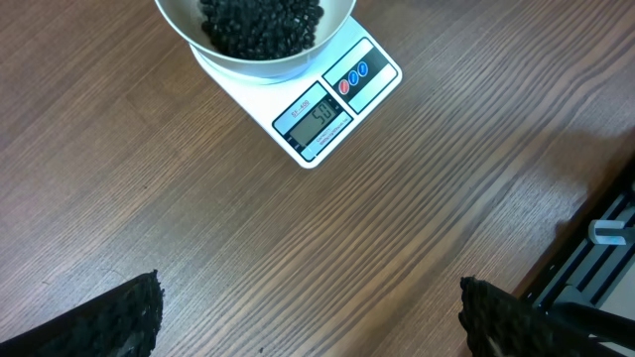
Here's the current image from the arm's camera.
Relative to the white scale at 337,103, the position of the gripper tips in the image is lower.
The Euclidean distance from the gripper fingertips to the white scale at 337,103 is 264 millimeters.
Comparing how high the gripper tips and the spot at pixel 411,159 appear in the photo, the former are lower.
